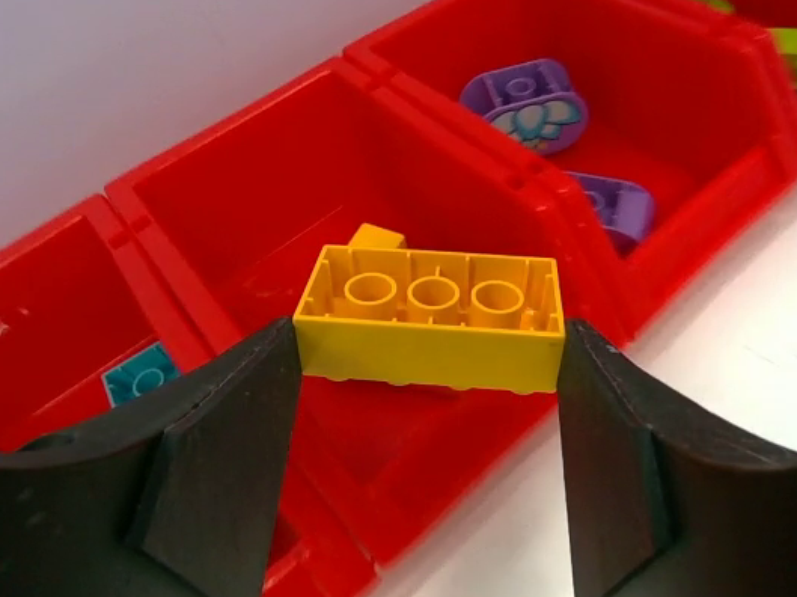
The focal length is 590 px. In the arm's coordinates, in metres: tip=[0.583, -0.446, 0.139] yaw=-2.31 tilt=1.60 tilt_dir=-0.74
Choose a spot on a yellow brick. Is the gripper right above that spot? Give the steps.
Yellow brick: at (431, 320)
Going straight down, the gripper lands at: (421, 333)
Error right in the picture ~ 0.004 m
Error up in the picture ~ -0.006 m, ignoring height (the point only appears above the landing spot because of the viewpoint)
Picture right, in the arm's axes = (cos(yaw), sin(yaw)) = (cos(-2.31), sin(-2.31)) = (-0.674, -0.739)
Picture up, in the arm's axes = (-sin(yaw), cos(yaw)) = (0.739, -0.674)
Move = error right * picture right + error up * picture up = 0.004 * (-0.674, -0.739) + (-0.006) * (0.739, -0.674) = (-0.007, 0.001) m
Target = tip + move = (0.583, -0.446) + (-0.007, 0.001) = (0.576, -0.445) m
Distance to move = sqrt((-0.007)**2 + 0.001**2) = 0.007 m
Lined up (within 0.02 m)? 0.007 < 0.02, so yes
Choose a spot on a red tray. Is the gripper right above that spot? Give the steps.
Red tray: at (690, 153)
Going straight down, the gripper lands at: (421, 333)
Error right in the picture ~ 0.119 m
Error up in the picture ~ 0.147 m
Picture right, in the arm's axes = (cos(yaw), sin(yaw)) = (cos(-2.31), sin(-2.31)) = (-0.674, -0.739)
Picture up, in the arm's axes = (-sin(yaw), cos(yaw)) = (0.739, -0.674)
Move = error right * picture right + error up * picture up = 0.119 * (-0.674, -0.739) + 0.147 * (0.739, -0.674) = (0.028, -0.187) m
Target = tip + move = (0.583, -0.446) + (0.028, -0.187) = (0.611, -0.633) m
Distance to move = sqrt(0.028**2 + (-0.187)**2) = 0.189 m
Lined up (within 0.02 m)? 0.189 >= 0.02, so no
